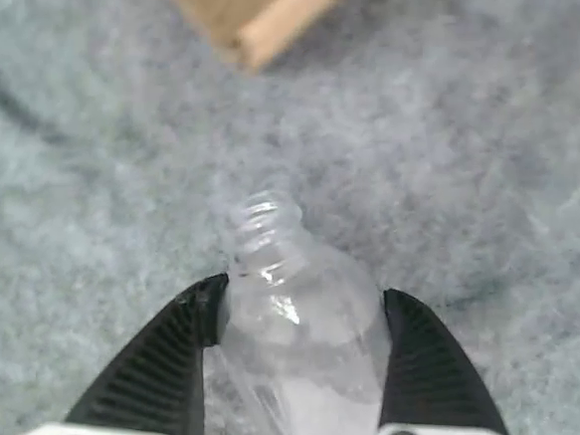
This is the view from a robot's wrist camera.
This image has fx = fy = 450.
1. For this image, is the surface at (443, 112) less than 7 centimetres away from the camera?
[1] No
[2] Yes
[1] No
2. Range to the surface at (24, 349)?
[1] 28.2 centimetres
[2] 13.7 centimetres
[2] 13.7 centimetres
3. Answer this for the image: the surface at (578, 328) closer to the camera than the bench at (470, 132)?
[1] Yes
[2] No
[2] No
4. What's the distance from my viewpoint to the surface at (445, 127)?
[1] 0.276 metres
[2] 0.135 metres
[2] 0.135 metres
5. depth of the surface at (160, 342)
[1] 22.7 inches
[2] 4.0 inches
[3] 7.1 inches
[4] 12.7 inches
[2] 4.0 inches
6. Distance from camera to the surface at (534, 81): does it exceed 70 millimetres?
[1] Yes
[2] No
[1] Yes
